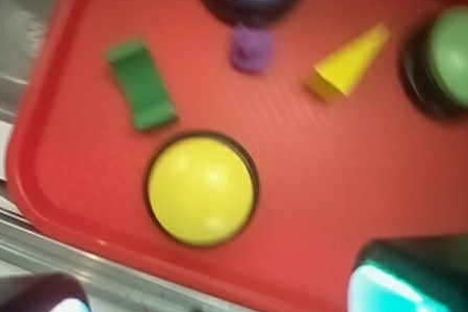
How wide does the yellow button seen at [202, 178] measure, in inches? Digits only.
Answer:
2.9
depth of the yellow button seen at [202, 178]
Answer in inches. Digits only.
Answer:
9.0
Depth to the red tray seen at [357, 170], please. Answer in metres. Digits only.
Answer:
0.267
